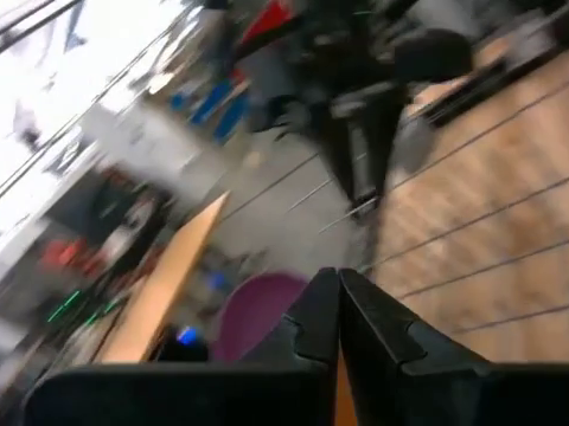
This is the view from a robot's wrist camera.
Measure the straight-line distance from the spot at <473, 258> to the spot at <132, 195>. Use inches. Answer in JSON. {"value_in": 113.0}
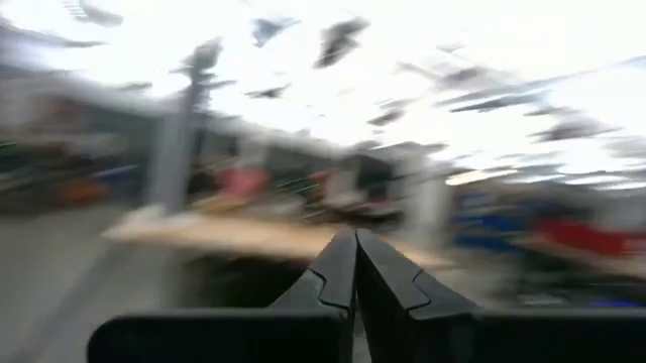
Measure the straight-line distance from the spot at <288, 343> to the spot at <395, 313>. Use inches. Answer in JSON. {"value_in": 1.4}
